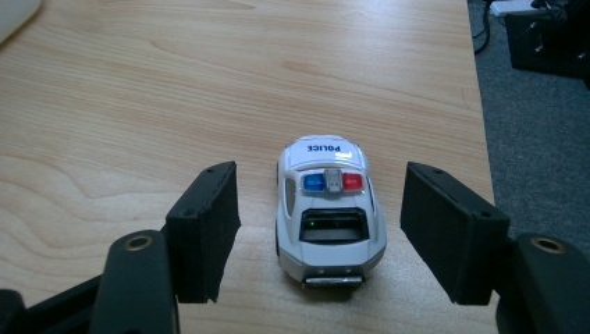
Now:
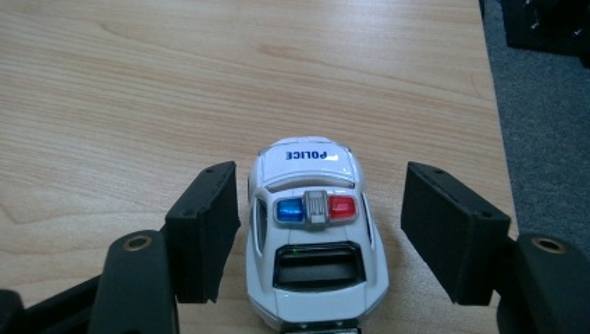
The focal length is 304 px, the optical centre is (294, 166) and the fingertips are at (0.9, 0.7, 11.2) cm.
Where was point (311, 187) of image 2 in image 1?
[329, 168]
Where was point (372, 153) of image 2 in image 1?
[376, 151]
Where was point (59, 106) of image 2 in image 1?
[119, 107]
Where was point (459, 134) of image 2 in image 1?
[450, 138]
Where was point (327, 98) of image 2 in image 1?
[340, 106]
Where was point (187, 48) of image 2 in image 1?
[223, 62]
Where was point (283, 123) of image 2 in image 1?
[302, 125]
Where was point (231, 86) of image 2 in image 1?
[260, 95]
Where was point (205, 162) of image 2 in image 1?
[239, 155]
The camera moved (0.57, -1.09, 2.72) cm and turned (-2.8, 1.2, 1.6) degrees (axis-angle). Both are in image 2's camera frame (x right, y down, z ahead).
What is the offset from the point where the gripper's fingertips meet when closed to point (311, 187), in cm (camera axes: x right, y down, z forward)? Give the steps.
In image 1: (329, 168)
Lens distortion: small
Without the rotation = (329, 168) rotated by (2.8, -1.2, -1.6) degrees = (322, 152)
Disparity in y = 152 − 187 = -35 px
Pixels from centre = 152 − 166 = -14 px
Depth = (focal length × move down − pixels from centre × move ahead) / disparity = (304 × (-1.09) − (-14) × 2.72) / (-35) = (-331.36 − (-38.08)) / (-35) = -293.28 / (-35) = 8.4 cm
Right of the camera = (x − centre x) × depth / focal length = (311 − 294) × 8.4 / 304 = 0.5 cm
Down from the camera = (y − centre y) × depth / focal length = (187 − 166) × 8.4 / 304 = 0.6 cm
Offset = (right, down, depth) − fingertips = (0.5, 0.6, 8.4) − (0.9, 0.7, 11.2) = (-0.4, -0.1, -2.8) cm
Would closing now pinch that exact spot? maybe
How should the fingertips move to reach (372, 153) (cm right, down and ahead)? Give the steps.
In image 1: (376, 151)
Lens distortion: small
Without the rotation = (376, 151) rotated by (2.8, -1.2, -1.6) degrees = (369, 134)
Disparity in y = 134 − 153 = -19 px
Pixels from centre = 134 − 166 = -32 px
Depth = (focal length × move down − pixels from centre × move ahead) / disparity = (304 × (-1.09) − (-32) × 2.72) / (-19) = (-331.36 − (-87.04)) / (-19) = -244.32 / (-19) = 12.9 cm
Right of the camera = (x − centre x) × depth / focal length = (372 − 294) × 12.9 / 304 = 3.3 cm
Down from the camera = (y − centre y) × depth / focal length = (153 − 166) × 12.9 / 304 = -0.6 cm
Offset = (right, down, depth) − fingertips = (3.3, -0.6, 12.9) − (0.9, 0.7, 11.2) = (2.4, -1.3, 1.7) cm
Would closing now pinch that exact spot? no
